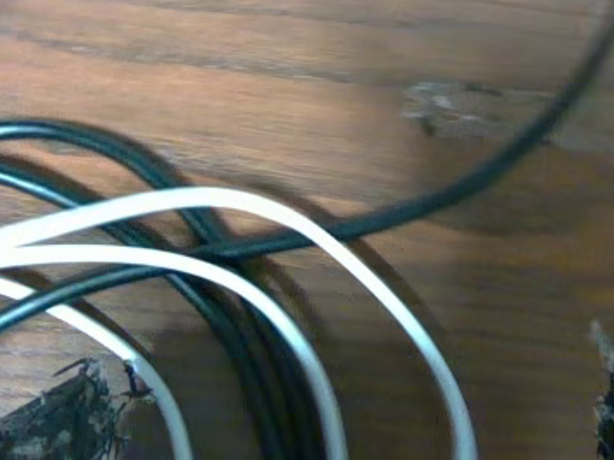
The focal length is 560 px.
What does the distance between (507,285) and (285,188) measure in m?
0.054

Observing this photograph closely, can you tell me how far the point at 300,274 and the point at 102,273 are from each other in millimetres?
41

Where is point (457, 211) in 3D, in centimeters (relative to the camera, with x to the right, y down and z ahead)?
(3.5, -0.4, 12.7)

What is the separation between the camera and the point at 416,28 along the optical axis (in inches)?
5.61

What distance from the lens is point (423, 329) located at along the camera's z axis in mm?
118

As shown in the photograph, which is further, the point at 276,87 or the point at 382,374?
the point at 276,87

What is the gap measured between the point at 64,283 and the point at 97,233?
1.3 centimetres

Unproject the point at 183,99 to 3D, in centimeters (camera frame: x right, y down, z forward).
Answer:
(-2.9, -3.1, 13.5)

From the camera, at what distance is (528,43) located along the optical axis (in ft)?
0.465

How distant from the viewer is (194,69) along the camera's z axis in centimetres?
13.7

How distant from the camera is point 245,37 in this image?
0.461 feet

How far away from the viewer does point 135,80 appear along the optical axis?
13.6cm

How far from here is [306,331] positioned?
11.8cm

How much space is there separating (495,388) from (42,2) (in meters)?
0.141

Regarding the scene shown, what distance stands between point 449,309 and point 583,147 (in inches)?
2.13

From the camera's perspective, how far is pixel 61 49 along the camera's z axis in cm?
13.9

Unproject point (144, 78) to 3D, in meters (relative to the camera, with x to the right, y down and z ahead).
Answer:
(-0.039, -0.036, 0.136)

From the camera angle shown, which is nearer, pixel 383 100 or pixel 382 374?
pixel 382 374

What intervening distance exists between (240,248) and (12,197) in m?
0.052

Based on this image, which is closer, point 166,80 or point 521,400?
point 521,400

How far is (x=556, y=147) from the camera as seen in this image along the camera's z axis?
5.20 inches
